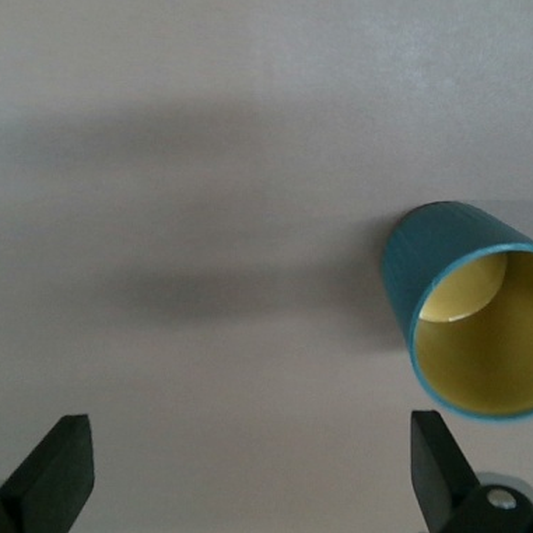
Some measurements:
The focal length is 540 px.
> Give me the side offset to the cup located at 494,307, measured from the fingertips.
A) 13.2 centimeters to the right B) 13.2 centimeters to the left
A)
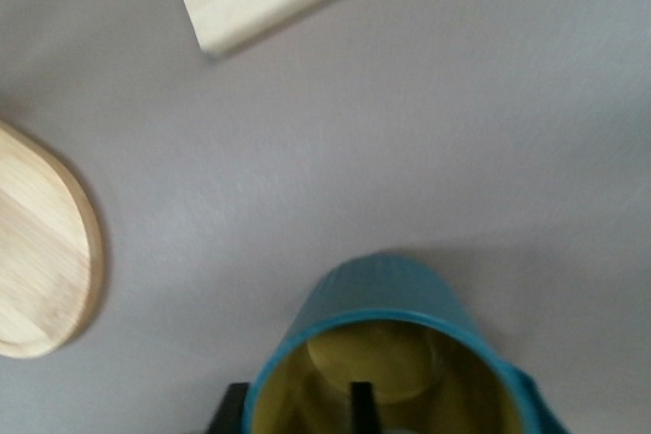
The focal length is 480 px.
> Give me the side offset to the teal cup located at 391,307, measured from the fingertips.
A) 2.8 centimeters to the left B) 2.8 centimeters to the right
B)
